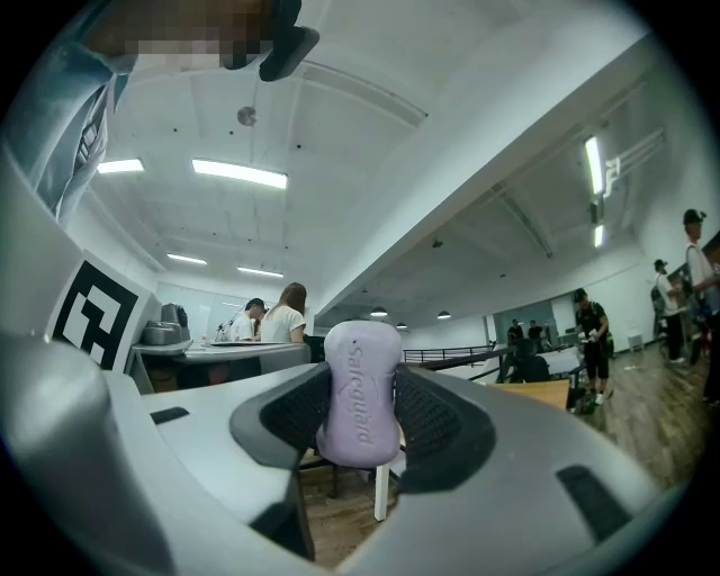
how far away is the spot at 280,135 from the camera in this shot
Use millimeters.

1601 millimeters.

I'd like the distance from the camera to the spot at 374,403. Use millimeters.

89 millimeters.

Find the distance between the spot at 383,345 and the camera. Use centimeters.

9.5 centimeters.

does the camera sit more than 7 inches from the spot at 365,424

No.

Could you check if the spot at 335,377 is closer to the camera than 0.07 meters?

No.

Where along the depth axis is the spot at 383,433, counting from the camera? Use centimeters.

8.5 centimeters.

